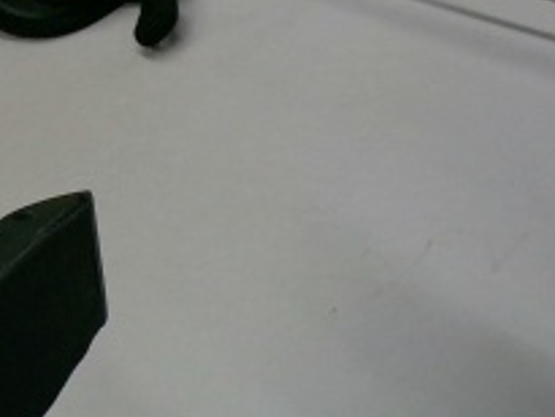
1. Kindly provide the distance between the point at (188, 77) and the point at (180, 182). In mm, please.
~54 mm
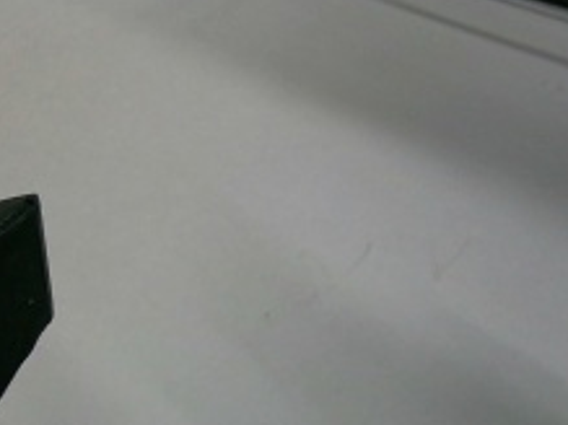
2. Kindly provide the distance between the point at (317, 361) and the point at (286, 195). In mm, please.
~49 mm
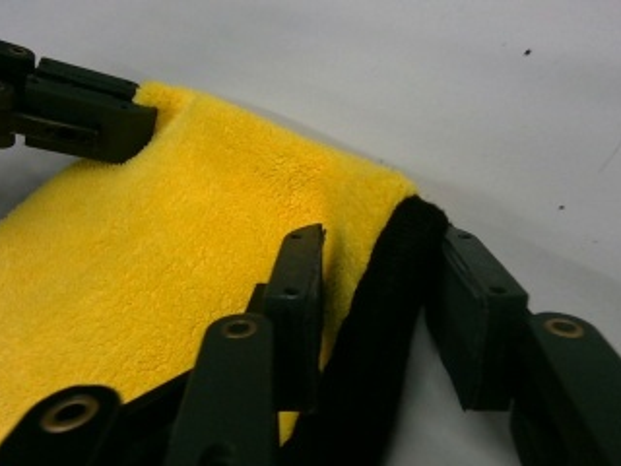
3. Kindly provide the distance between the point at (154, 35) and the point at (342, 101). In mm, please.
~135 mm
